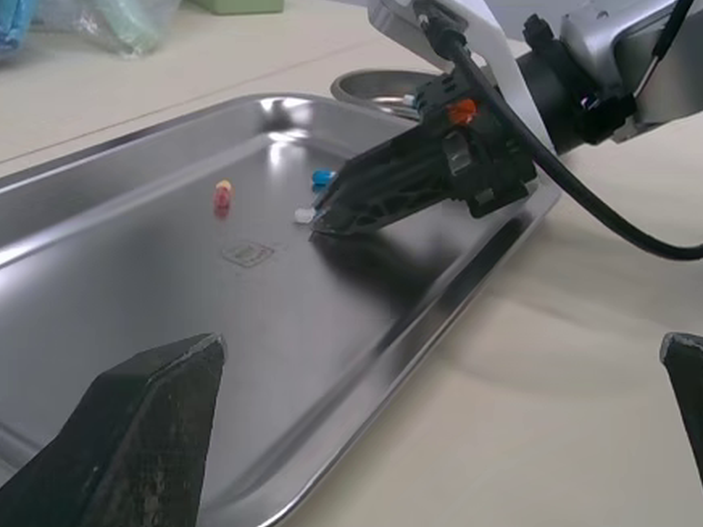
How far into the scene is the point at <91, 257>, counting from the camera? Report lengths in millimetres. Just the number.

285

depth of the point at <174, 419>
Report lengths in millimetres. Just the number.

80

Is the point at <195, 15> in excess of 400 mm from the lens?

yes

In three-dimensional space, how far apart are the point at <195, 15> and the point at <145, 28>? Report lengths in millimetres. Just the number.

148

